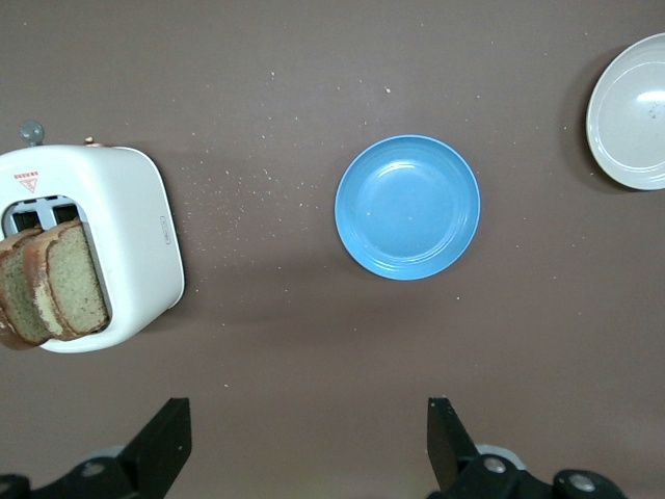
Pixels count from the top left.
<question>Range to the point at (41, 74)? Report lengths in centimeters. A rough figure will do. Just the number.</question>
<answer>53</answer>
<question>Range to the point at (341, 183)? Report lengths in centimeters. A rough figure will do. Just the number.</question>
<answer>54</answer>
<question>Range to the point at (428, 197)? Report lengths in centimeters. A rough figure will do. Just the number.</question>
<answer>56</answer>
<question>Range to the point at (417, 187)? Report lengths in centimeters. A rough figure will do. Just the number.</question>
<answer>56</answer>
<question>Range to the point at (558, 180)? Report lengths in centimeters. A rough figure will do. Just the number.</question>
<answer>57</answer>
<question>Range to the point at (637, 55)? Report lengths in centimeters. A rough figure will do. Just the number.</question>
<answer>52</answer>
